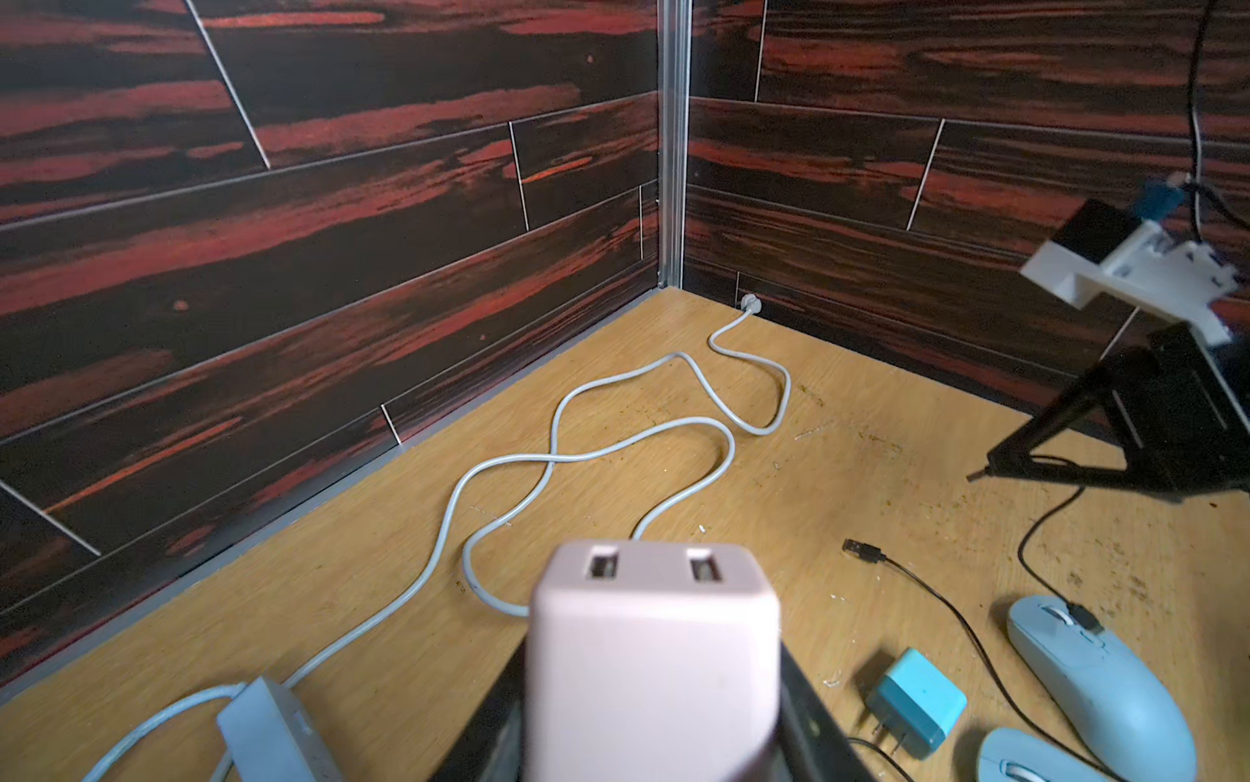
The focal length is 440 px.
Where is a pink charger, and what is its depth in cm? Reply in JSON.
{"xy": [653, 647], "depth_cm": 6.7}
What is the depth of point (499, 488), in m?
0.435
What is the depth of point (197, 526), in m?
0.374
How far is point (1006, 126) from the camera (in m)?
0.433
